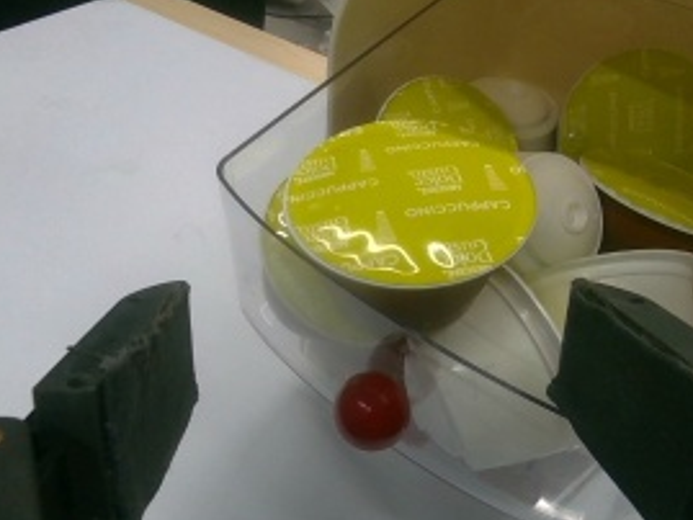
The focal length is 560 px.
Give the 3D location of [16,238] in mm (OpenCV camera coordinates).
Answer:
(-192, -13, 317)

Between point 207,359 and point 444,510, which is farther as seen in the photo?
point 207,359

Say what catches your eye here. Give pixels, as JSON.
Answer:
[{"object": "small red knob", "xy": [372, 408]}]

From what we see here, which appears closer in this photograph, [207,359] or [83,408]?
[83,408]

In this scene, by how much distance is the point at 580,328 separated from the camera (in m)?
0.090

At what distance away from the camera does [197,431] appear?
0.250 meters

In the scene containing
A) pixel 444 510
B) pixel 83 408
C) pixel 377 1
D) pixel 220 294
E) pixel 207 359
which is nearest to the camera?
pixel 83 408

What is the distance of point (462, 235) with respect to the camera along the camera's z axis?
15.1 centimetres

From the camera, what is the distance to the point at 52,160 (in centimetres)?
36.7

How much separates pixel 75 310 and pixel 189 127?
17.7cm

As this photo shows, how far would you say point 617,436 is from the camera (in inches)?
3.22

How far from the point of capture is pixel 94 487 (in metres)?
0.065

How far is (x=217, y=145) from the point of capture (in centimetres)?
40.0

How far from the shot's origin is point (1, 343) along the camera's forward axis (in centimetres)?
26.8

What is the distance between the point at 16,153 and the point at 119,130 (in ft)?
0.228

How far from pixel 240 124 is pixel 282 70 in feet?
0.297

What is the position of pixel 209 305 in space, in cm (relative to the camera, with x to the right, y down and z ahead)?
(-7.4, 2.5, 30.0)

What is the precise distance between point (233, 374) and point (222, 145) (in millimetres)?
192
